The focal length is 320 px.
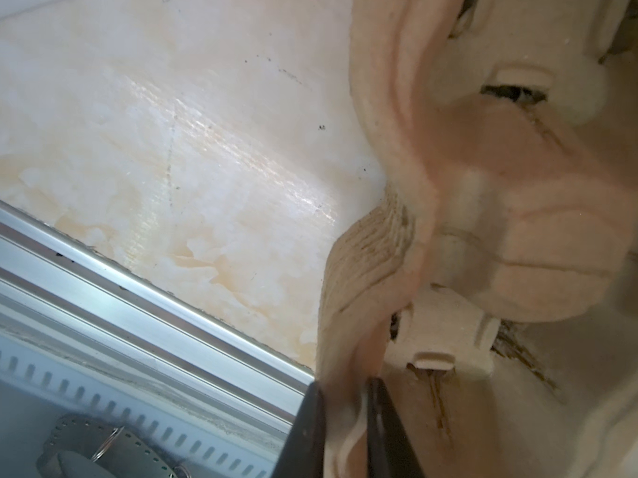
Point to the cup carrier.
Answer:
[523,240]

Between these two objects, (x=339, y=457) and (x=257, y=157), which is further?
(x=257, y=157)

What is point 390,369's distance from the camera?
0.138 meters

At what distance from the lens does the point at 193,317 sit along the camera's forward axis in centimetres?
20.1

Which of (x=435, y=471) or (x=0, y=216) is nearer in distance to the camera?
(x=435, y=471)

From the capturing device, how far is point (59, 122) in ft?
0.504

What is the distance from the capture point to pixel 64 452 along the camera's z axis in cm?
26.8

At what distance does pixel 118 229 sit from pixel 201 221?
46 millimetres

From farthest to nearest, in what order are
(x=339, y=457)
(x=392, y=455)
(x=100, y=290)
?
(x=100, y=290), (x=339, y=457), (x=392, y=455)

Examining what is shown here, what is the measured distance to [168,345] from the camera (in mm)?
214

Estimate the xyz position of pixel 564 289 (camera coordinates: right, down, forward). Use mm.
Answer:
(61, 12, 74)

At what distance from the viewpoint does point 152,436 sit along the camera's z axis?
25.3cm

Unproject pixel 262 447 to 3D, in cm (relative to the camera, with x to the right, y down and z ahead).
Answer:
(-4.0, 14.2, 24.6)

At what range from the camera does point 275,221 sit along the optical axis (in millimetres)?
164

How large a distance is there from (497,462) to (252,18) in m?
0.182

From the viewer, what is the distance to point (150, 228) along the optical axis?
0.174m

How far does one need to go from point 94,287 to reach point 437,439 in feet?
0.648

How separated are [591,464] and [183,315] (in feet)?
0.647
